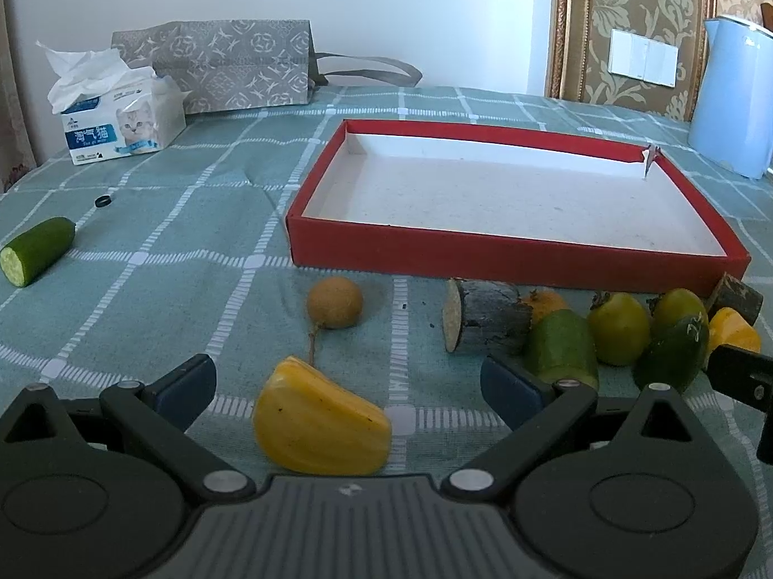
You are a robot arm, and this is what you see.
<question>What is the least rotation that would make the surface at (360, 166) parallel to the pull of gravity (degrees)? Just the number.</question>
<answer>88</answer>
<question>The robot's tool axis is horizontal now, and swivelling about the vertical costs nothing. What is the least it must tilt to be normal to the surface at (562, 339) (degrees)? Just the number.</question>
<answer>81</answer>
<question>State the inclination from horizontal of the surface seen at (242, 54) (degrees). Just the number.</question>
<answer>89</answer>
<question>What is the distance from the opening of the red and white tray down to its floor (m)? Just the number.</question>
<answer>0.030</answer>
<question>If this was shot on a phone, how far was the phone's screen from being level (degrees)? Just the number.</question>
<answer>50</answer>
